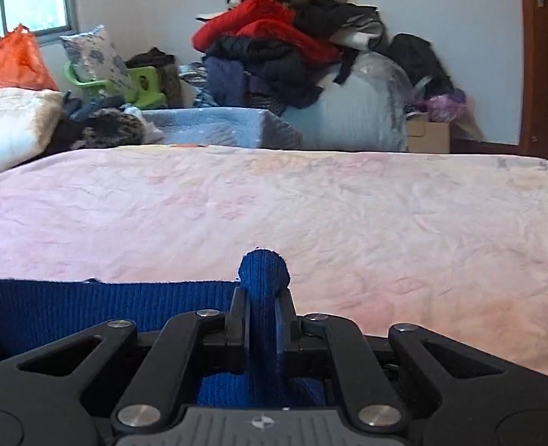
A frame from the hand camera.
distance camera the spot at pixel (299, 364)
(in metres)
0.091
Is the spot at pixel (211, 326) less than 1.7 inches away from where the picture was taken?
nope
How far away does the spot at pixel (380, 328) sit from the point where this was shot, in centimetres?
30.3
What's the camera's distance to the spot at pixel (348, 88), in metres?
1.770
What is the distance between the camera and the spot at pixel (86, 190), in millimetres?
622
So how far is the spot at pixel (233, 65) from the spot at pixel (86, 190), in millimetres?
1248
